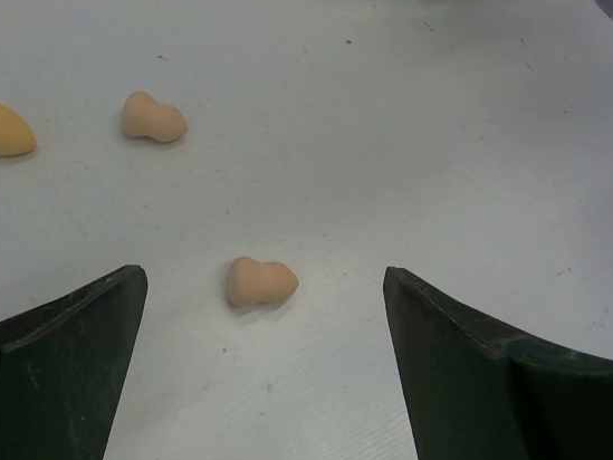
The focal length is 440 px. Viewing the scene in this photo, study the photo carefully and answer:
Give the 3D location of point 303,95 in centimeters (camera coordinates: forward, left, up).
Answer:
(45.0, 0.4, 13.8)

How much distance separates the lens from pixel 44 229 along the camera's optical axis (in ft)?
1.113

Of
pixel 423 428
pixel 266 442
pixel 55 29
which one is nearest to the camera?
pixel 423 428

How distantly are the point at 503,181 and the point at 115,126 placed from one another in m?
0.388

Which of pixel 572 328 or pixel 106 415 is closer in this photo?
pixel 106 415

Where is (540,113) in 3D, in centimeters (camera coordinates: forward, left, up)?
(51.7, -26.9, 13.4)

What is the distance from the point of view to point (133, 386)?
312mm

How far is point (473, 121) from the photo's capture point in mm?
489

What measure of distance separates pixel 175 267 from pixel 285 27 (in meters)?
0.298

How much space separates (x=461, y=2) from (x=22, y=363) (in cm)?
63.1

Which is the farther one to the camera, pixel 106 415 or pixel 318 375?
pixel 318 375

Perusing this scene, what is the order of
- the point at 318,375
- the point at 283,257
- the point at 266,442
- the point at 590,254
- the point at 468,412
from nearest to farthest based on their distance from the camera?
the point at 468,412 < the point at 266,442 < the point at 318,375 < the point at 283,257 < the point at 590,254

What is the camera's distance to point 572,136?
51.4cm

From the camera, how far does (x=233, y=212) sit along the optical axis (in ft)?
1.256

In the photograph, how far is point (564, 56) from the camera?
56.8cm

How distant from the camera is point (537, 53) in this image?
0.558m

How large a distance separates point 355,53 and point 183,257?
0.300 metres

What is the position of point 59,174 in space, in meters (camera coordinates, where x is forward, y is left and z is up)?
(0.359, 0.211, 0.047)

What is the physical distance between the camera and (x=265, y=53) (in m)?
0.460

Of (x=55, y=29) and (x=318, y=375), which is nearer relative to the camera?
(x=318, y=375)

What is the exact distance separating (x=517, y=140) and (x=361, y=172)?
0.194 m

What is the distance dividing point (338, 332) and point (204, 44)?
1.045 ft

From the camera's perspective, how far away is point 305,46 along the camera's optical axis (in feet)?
1.564
